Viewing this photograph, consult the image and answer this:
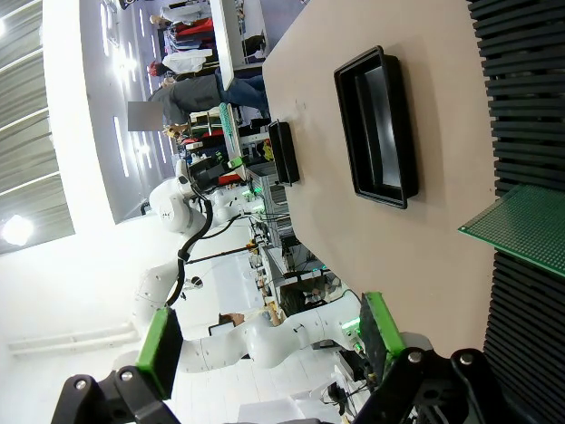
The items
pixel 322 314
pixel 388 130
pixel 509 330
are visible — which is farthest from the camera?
pixel 322 314

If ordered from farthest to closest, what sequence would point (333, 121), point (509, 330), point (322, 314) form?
1. point (322, 314)
2. point (333, 121)
3. point (509, 330)

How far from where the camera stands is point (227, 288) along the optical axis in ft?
8.911

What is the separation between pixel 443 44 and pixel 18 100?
4810mm

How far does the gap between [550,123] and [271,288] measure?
2.617 m

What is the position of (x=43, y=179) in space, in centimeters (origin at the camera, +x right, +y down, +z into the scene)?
(-316.8, -44.8, 354.3)

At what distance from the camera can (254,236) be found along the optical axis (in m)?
3.019

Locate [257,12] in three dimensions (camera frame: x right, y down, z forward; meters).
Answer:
(-0.344, -2.676, 3.826)

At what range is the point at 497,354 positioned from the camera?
243mm

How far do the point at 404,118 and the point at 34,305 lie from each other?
539.2 centimetres

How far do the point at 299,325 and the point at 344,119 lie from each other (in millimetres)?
719

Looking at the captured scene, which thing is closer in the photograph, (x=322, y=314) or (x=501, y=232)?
(x=501, y=232)

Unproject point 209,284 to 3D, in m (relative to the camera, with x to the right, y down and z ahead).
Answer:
(-0.711, 0.712, 3.105)

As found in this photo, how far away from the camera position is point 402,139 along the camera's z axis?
34.9 centimetres

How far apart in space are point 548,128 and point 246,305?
8.531ft

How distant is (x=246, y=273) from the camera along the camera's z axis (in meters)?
2.857

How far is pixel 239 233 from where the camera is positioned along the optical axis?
3.530 metres

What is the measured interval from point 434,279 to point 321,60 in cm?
41.8

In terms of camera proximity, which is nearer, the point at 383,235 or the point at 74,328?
the point at 383,235

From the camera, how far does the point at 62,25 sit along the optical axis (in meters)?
3.059

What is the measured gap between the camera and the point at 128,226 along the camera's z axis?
407.2 cm

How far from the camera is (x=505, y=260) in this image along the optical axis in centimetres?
22.6

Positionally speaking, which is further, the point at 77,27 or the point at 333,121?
the point at 77,27
